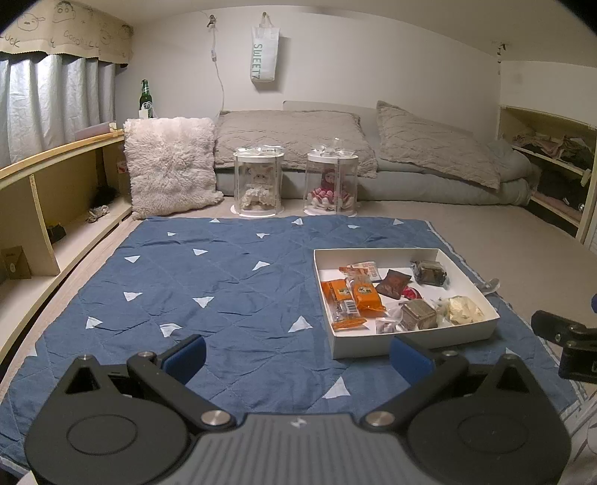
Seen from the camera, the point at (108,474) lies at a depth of 3.4 cm.
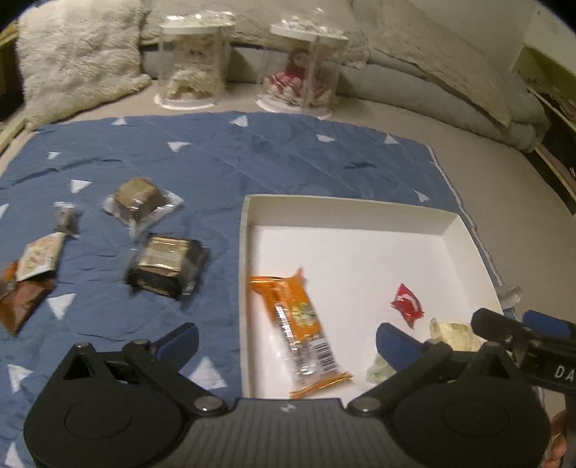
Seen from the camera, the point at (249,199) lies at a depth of 30.3 cm.
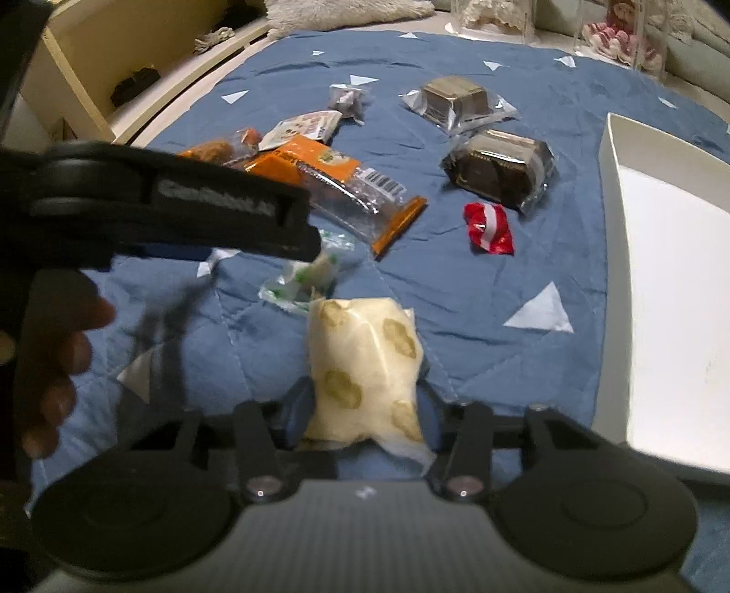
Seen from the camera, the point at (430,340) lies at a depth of 19.6 cm.
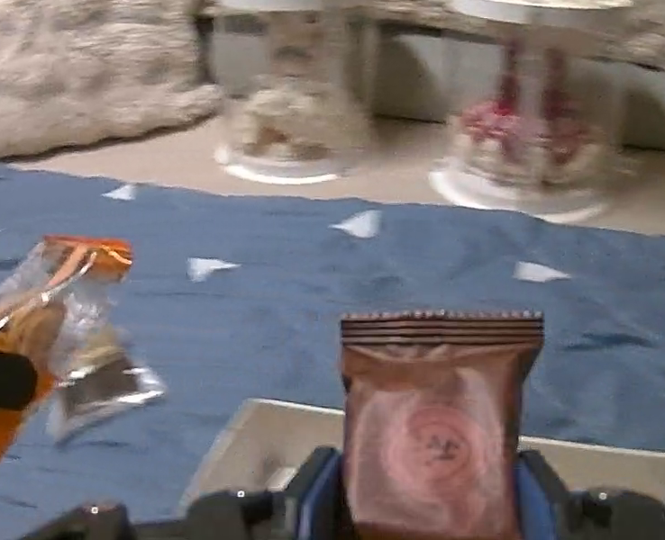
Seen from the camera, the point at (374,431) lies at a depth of 13.1 cm.
